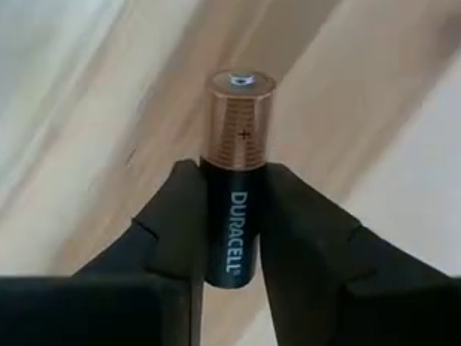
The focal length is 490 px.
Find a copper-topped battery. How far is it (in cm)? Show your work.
Location: (240, 88)
Edge pixels: (236, 169), (241, 71)
Size in pixels = sqrt((241 - 236)^2 + (169 - 71)^2) = 98 px
Physical size: about 2.0 cm
Depth = focal length * physical size / size in pixels = 490 * 2.0 / 98 = 10.0 cm
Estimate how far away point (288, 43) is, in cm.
14.5
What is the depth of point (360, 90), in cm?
15.1
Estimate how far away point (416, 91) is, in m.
0.153
